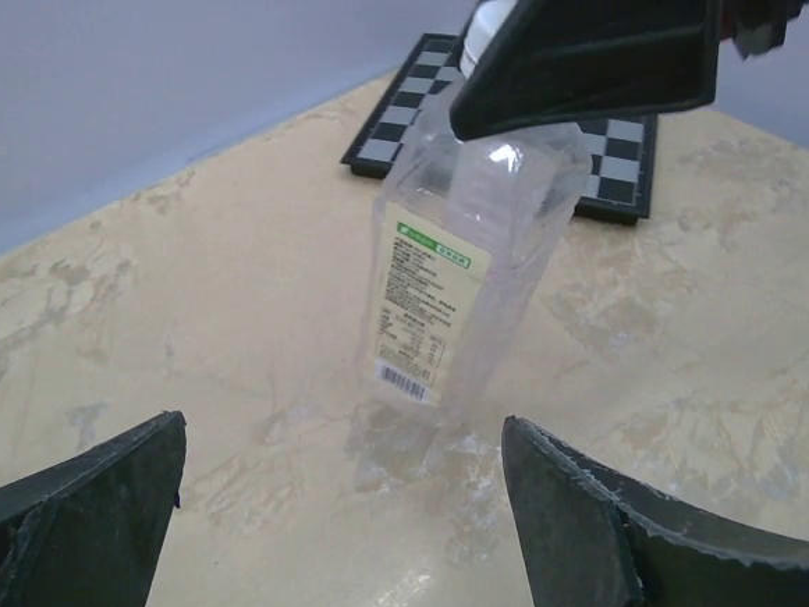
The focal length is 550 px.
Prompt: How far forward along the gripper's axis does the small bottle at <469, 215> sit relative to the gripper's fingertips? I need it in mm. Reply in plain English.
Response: Looking down the gripper's axis, the fingertips are behind the small bottle at <469, 215> by 105 mm.

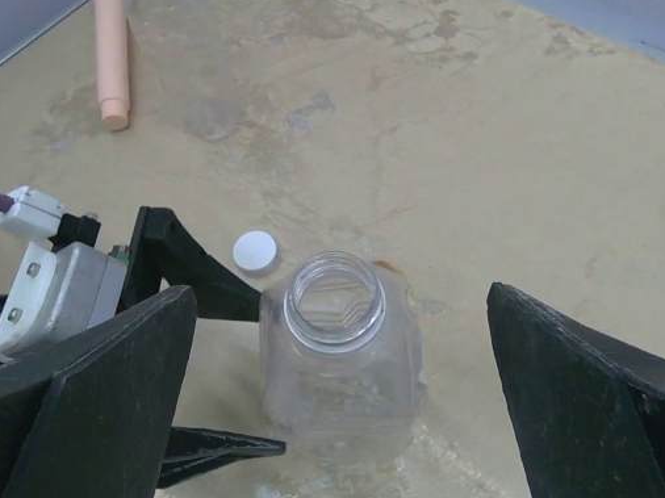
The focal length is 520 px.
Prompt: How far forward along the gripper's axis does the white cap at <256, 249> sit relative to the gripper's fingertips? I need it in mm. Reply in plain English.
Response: Looking down the gripper's axis, the fingertips are behind the white cap at <256, 249> by 197 mm.

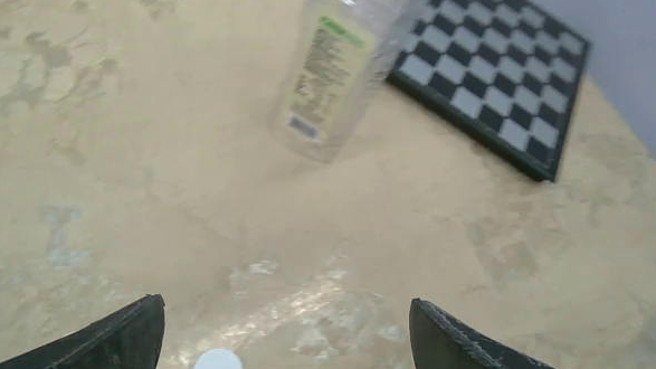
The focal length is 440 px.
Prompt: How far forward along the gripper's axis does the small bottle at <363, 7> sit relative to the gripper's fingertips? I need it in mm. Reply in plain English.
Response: Looking down the gripper's axis, the fingertips are behind the small bottle at <363, 7> by 237 mm.

